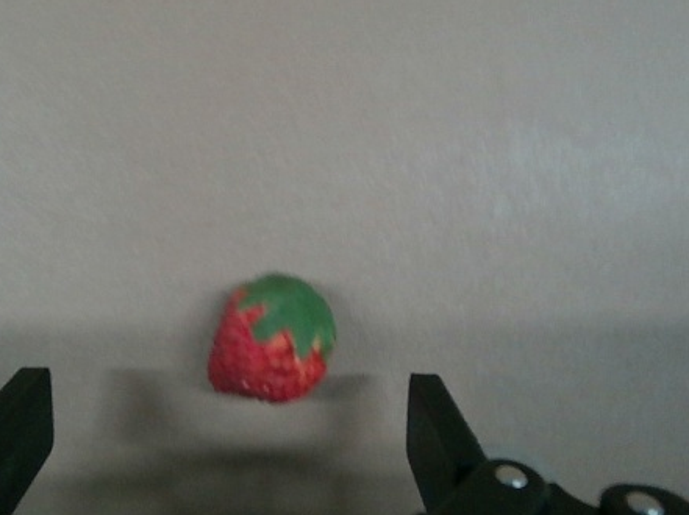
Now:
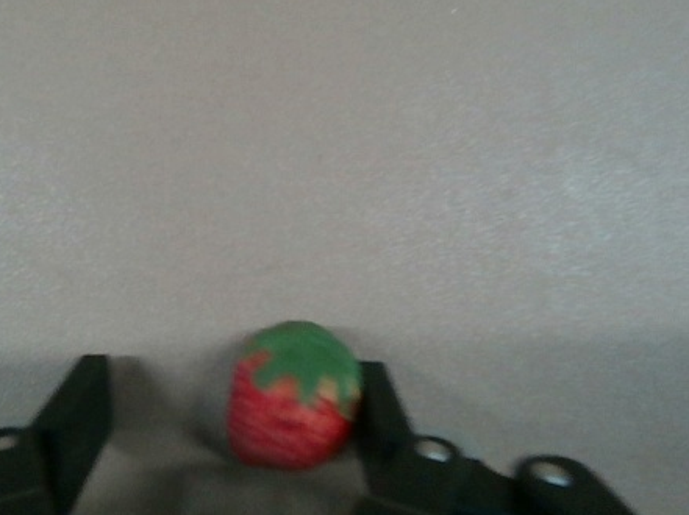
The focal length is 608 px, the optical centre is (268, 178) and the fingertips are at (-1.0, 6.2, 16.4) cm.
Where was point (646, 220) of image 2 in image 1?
[579, 187]
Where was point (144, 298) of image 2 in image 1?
[128, 240]
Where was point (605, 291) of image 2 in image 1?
[541, 251]
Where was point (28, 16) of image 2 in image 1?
out of view
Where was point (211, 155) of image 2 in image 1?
[193, 113]
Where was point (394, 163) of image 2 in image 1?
[359, 126]
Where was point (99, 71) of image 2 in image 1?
[91, 30]
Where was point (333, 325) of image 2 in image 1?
[303, 273]
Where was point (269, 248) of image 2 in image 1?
[243, 199]
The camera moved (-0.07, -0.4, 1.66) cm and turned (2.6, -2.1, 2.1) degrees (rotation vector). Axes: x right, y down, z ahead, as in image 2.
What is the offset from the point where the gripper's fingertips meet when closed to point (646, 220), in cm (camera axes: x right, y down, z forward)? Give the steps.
Same point in image 1: (579, 187)
Lens distortion: small
With the camera's turn undone = (579, 187) rotated by (-2.6, 2.1, -2.1) degrees = (609, 203)
Shift in x = 609 − 646 = -37 px
Pixels from centre = 609 − 268 = 341 px
Depth = (focal length × move right − pixels from centre × move ahead) ÷ shift = (608 × (-0.07) − 341 × 1.66) ÷ (-37) = (-42.56 − 566.06) ÷ (-37) = -608.62 ÷ (-37) = 16.4 cm
Right of the camera ≈ 10.3 cm
Down from the camera ≈ 1.2 cm
From the fingertips = (right, down, depth) − fingertips = (10.3, 1.2, 16.4) − (-1.0, 6.2, 16.4) = (11.3, -5.0, 0.0) cm
Between the fingers? no
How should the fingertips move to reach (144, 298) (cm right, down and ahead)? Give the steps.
Same point in image 1: (128, 240)
Lens distortion: small
With the camera's turn undone = (128, 240) rotated by (-2.6, 2.1, -2.1) degrees = (153, 272)
Shift in y = 272 − 298 = -26 px
Pixels from centre = 272 − 178 = 94 px
Depth = (focal length × move down − pixels from centre × move ahead) ÷ shift = (608 × (-0.4) − 94 × 1.66) ÷ (-26) = (-243.2 − 156.04) ÷ (-26) = -399.24 ÷ (-26) = 15.4 cm
Right of the camera = (x − centre x) × depth ÷ focal length = (144 − 268) × 15.4 ÷ 608 = -3.1 cm
Down from the camera = (y − centre y) × depth ÷ focal length = (298 − 178) × 15.4 ÷ 608 = 3.0 cm
From the fingertips = (right, down, depth) − fingertips = (-3.1, 3.0, 15.4) − (-1.0, 6.2, 16.4) = (-2.1, -3.2, -1.0) cm
Between the fingers? no
